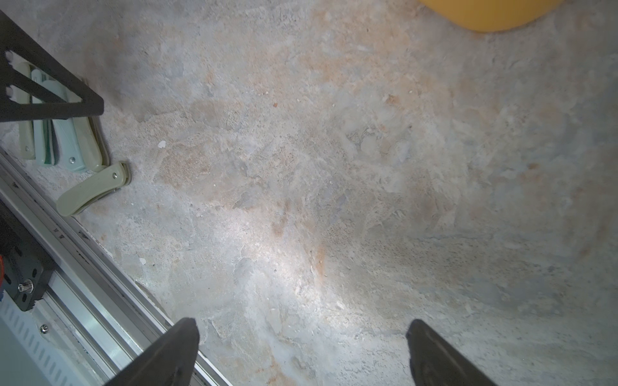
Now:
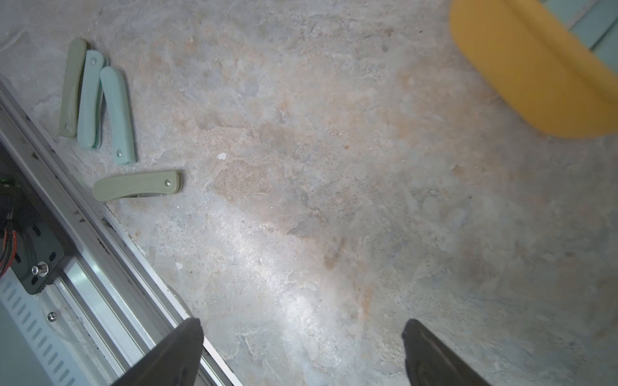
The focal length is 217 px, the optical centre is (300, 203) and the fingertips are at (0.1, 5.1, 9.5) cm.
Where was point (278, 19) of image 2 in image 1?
out of view
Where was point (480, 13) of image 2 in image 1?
out of view
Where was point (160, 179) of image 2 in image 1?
[108, 174]
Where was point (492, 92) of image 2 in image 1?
[415, 3]
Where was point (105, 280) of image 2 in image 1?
[83, 288]
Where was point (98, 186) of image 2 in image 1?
[60, 199]
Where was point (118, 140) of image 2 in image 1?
[69, 147]
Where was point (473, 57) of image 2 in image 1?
out of view
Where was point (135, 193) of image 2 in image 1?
[93, 196]
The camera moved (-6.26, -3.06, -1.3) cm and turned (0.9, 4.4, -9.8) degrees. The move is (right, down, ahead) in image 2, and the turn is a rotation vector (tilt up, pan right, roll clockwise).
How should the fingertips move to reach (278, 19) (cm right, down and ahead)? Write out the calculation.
Same point in image 1: out of view, so can't triangulate
Depth by eye: about 20.7 cm
Right of the camera: about -2.0 cm
Down from the camera: about -16.4 cm
Offset = (right, down, depth) - fingertips = (-2.0, -16.4, 20.7) - (0.1, 5.1, 9.5) = (-2.1, -21.5, 11.2) cm
Would the fingertips close on that exact spot? no
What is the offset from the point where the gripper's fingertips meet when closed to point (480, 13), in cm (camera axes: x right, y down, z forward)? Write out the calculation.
Same point in image 1: out of view, so can't triangulate
Depth by eye: about 13.3 cm
Right of the camera: about 11.1 cm
Down from the camera: about -10.9 cm
Offset = (right, down, depth) - fingertips = (11.1, -10.9, 13.3) - (0.1, 5.1, 9.5) = (11.0, -16.0, 3.8) cm
Would the fingertips close on that exact spot? no
